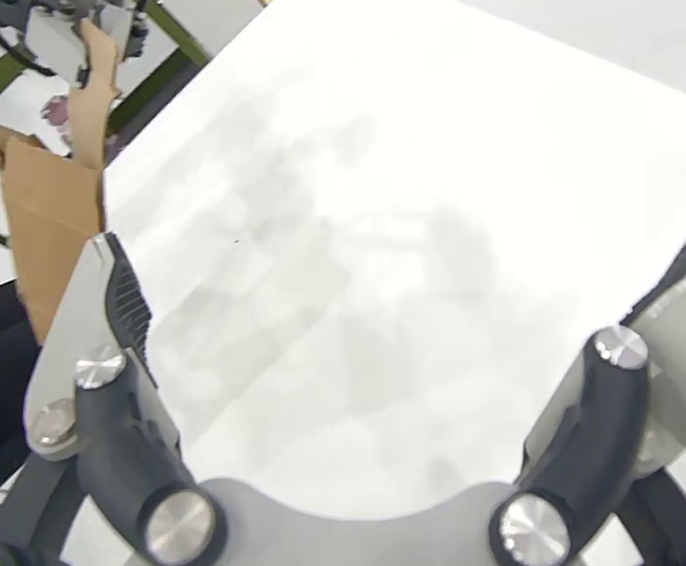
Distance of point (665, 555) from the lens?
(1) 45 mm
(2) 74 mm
2

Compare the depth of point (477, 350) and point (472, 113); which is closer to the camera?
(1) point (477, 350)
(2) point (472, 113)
1

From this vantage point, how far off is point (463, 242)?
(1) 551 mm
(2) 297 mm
2

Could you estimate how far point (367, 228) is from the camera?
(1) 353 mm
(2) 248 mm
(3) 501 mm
1

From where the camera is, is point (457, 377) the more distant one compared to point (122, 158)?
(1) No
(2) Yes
1

